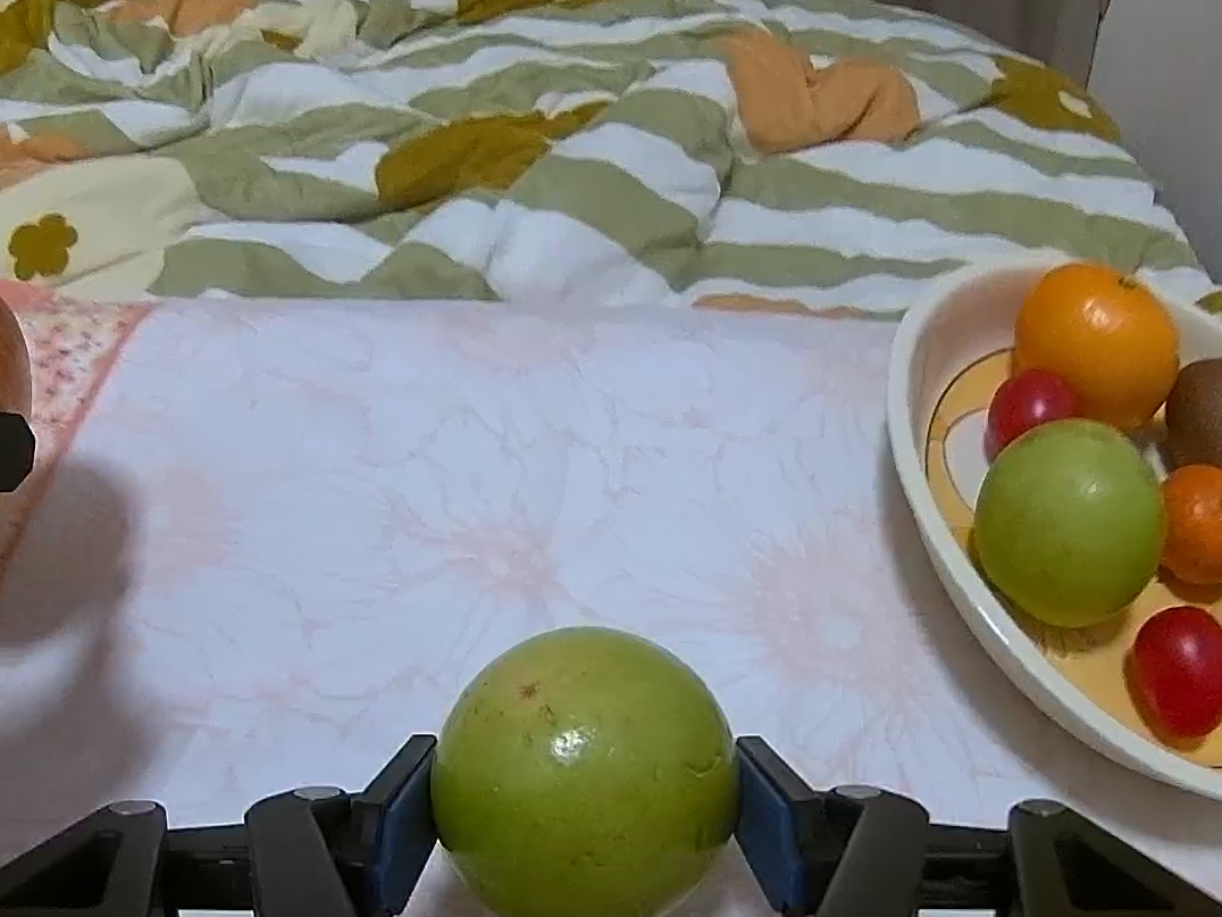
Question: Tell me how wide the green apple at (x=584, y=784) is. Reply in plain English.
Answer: Maybe 4.5 centimeters.

